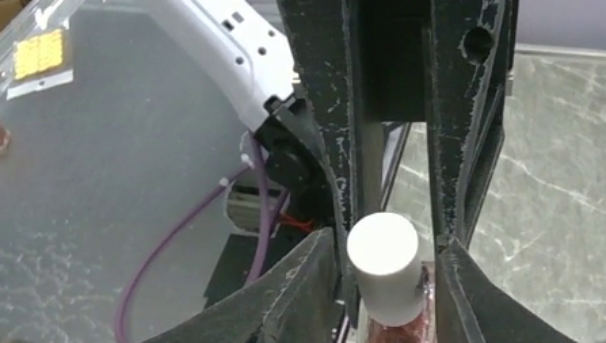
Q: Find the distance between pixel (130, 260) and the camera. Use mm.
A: 575
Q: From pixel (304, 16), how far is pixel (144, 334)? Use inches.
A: 16.8
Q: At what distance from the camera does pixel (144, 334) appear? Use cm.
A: 52.2
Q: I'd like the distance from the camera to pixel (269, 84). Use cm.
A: 44.4
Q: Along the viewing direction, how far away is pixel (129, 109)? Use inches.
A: 28.1
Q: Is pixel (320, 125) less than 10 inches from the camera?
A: Yep
